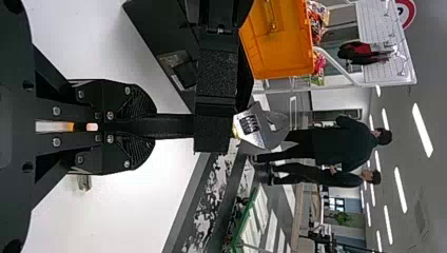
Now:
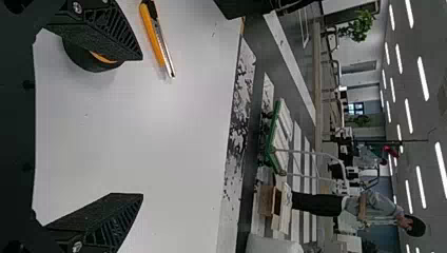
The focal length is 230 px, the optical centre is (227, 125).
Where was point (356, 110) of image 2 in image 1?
[337, 205]
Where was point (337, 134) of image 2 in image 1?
[316, 230]
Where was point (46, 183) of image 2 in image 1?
out of view
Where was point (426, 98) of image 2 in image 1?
[404, 210]
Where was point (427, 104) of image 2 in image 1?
[405, 217]
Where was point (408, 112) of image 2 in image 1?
[387, 220]
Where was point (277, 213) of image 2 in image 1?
out of view
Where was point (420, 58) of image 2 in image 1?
[397, 168]
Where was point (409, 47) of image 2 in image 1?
[387, 156]
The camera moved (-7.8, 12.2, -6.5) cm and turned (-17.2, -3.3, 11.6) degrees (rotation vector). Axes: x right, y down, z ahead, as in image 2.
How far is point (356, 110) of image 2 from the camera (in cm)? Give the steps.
Same point in image 1: (337, 205)
Lens distortion: small
Without the rotation = (337, 205) rotated by (17.2, 3.3, -11.6) degrees = (356, 110)
Shift in x = 356 - 356 = 0 px, too small to triangulate
Estimated depth: about 1159.2 cm
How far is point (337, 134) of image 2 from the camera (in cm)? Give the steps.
Same point in image 1: (316, 230)
Lens distortion: small
Without the rotation = (316, 230) rotated by (17.2, 3.3, -11.6) degrees = (336, 137)
Shift in y = 137 - 134 = 3 px, too small to triangulate
Estimated depth: about 742.1 cm
